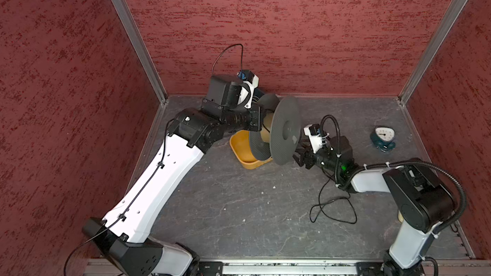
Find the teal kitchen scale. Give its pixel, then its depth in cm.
(383, 137), 104.1 cm
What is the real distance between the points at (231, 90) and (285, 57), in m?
0.629
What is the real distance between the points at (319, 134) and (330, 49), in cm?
42.9
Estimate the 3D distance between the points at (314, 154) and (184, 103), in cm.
70.5
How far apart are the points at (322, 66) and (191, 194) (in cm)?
75.5
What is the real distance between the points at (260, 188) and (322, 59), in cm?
60.1
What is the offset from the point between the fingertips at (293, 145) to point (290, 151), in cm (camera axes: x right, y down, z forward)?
-1.5, 2.1, -3.0
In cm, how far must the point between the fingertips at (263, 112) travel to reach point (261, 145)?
9.3
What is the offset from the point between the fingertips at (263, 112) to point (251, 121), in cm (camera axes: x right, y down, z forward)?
-2.7, 2.4, -9.5
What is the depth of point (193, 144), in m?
0.448
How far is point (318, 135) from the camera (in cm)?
81.4
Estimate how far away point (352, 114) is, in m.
1.191
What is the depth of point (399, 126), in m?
1.132
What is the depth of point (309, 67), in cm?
113.5
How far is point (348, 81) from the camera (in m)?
1.199
